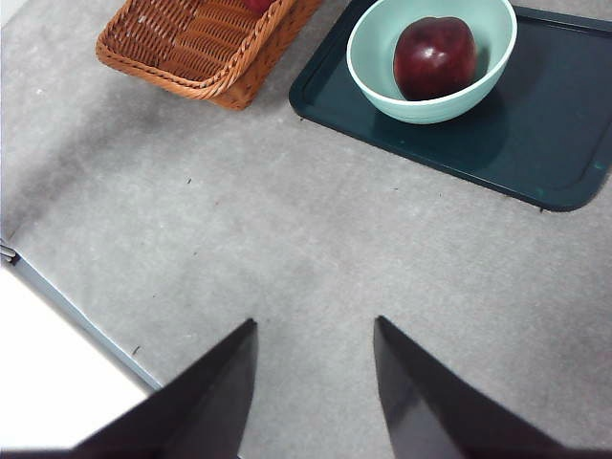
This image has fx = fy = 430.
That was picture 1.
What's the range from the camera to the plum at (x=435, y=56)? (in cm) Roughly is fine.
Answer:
Approximately 31 centimeters.
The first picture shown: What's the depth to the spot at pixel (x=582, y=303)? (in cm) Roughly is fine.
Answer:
About 27 centimeters from the camera.
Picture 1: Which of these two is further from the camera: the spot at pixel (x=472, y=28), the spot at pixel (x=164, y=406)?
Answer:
The spot at pixel (x=472, y=28) is farther.
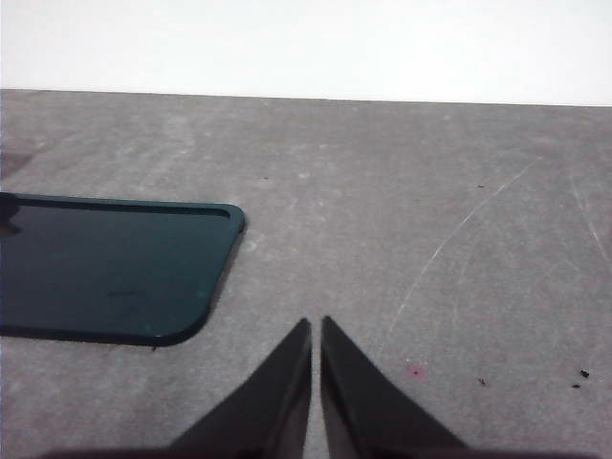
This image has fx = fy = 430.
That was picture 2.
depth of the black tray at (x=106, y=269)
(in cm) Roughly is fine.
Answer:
Maybe 33 centimeters.
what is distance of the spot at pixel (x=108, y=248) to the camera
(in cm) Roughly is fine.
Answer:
I'd estimate 35 centimeters.
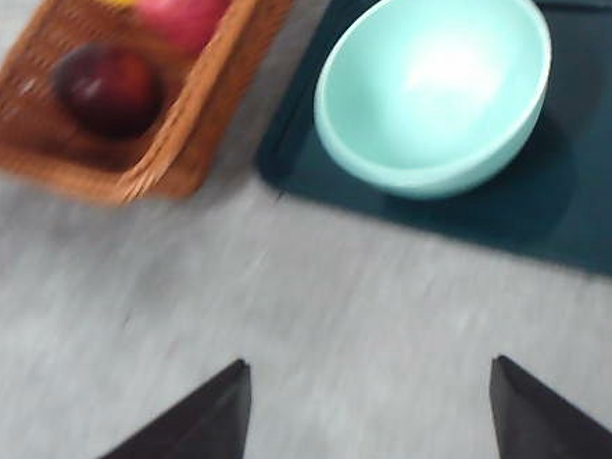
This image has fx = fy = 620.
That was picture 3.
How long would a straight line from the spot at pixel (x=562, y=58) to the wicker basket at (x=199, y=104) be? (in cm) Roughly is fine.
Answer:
Straight line: 22 centimeters.
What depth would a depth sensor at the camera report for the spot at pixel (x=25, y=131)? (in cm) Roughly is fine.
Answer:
49 centimeters, roughly.
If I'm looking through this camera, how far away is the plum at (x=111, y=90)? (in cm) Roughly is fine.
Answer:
It's 44 centimeters away.
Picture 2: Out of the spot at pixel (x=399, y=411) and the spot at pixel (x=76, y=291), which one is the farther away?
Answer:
The spot at pixel (x=76, y=291), I'd say.
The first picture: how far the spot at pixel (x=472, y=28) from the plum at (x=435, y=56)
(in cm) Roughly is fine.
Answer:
Straight line: 6 centimeters.
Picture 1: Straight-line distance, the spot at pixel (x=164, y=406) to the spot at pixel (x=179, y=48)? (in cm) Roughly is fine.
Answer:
Close to 49 centimeters.
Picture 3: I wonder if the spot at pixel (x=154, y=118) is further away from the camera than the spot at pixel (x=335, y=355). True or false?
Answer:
True
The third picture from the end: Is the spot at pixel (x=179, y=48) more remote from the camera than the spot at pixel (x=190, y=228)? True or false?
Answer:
True
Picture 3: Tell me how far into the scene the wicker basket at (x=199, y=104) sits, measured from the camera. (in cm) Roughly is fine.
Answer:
Around 38 centimeters.
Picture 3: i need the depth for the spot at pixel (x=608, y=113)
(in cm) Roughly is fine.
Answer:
It's 32 centimeters away.
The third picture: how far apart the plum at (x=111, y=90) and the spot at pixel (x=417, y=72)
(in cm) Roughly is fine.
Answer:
Around 21 centimeters.
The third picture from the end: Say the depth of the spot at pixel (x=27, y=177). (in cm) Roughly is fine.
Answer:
Approximately 50 centimeters.
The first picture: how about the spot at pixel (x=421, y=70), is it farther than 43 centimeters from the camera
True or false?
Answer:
False
